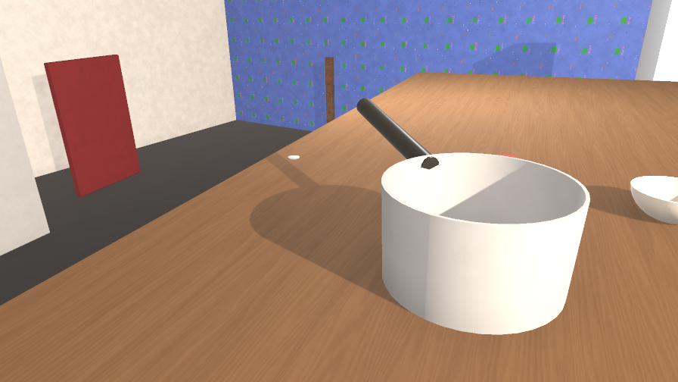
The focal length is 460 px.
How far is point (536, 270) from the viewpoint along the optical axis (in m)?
0.334

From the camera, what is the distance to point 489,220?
486 mm

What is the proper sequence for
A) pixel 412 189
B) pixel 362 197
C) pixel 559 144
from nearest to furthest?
1. pixel 412 189
2. pixel 362 197
3. pixel 559 144

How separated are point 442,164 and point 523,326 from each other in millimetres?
181

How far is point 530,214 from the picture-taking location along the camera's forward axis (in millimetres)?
452

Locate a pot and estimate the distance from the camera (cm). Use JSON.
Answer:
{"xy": [477, 256], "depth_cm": 32.9}

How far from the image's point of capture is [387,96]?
128.3 cm

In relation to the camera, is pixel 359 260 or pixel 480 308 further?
pixel 359 260

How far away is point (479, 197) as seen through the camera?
0.482 metres

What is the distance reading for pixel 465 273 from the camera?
337 mm

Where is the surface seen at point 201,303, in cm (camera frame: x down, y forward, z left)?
(9.8, 39.6, 12.0)

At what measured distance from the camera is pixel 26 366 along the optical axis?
329 mm

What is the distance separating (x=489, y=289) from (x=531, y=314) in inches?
1.76

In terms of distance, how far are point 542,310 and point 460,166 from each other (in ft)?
0.563

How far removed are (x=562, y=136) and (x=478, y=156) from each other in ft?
1.653

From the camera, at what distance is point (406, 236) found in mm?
360

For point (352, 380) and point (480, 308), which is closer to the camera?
point (352, 380)

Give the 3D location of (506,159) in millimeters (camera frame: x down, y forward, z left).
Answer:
(-32, 457, -168)
